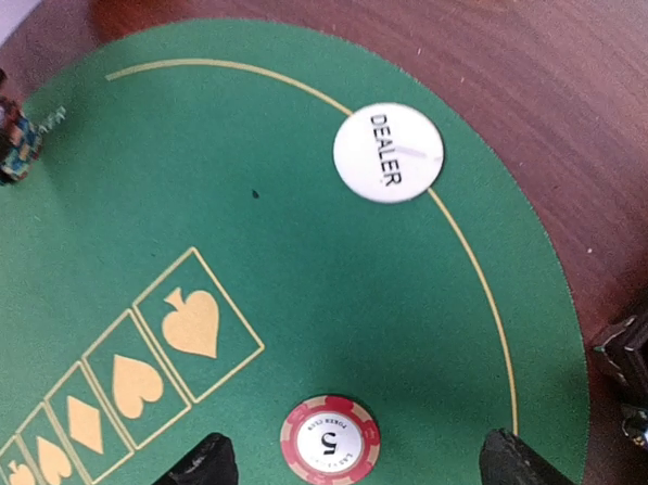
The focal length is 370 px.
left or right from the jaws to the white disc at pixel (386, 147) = right
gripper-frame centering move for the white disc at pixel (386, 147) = right 1.3 cm / up 6.9 cm
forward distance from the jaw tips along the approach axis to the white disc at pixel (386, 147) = 9.7 cm
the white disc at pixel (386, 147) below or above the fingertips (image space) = above
